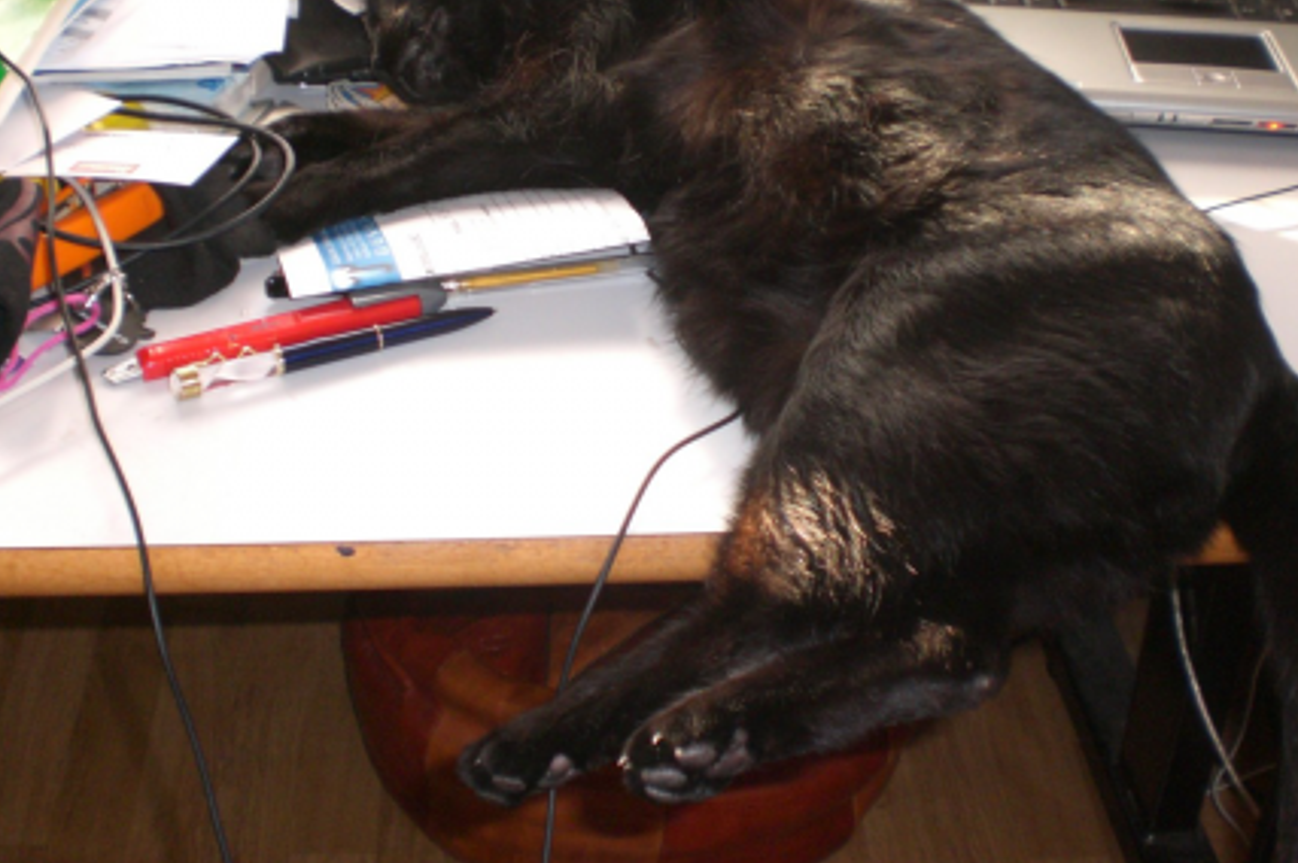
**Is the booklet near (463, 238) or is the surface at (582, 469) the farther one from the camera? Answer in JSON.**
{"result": "booklet near (463, 238)"}

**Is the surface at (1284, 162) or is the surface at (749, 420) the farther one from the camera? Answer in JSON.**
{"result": "surface at (1284, 162)"}

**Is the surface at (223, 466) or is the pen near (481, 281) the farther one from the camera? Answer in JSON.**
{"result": "pen near (481, 281)"}

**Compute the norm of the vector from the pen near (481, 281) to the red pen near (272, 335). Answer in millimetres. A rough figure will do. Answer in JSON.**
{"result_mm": 93}

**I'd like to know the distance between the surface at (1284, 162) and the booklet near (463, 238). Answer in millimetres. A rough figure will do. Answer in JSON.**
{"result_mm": 413}

